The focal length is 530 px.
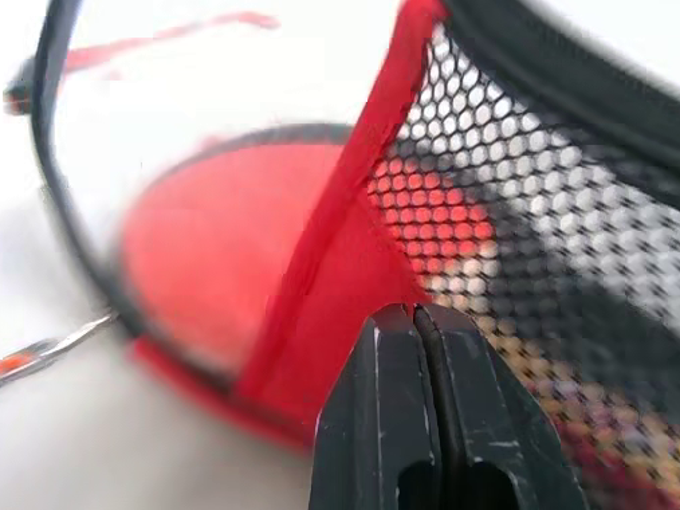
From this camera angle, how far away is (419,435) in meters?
0.061

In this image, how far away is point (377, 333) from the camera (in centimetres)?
7.6

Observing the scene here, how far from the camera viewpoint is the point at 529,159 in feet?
0.311

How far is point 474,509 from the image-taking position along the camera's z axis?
0.196ft

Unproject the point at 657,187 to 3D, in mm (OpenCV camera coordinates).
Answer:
(49, -10, 78)

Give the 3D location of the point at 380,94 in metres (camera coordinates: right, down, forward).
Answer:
(0.008, -0.031, 0.105)

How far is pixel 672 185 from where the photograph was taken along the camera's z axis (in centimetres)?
7.6

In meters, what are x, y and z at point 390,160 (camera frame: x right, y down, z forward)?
(0.011, -0.020, 0.112)

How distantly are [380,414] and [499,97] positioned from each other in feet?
0.209

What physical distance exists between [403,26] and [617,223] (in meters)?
0.053

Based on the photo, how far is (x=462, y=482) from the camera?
5.9 centimetres

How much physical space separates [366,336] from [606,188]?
48mm

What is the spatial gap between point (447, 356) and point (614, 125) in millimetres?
44

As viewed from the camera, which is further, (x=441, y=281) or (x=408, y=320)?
(x=441, y=281)

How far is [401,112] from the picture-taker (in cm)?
10.6

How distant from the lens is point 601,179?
87mm

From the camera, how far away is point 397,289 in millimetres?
116

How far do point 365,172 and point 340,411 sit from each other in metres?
0.060
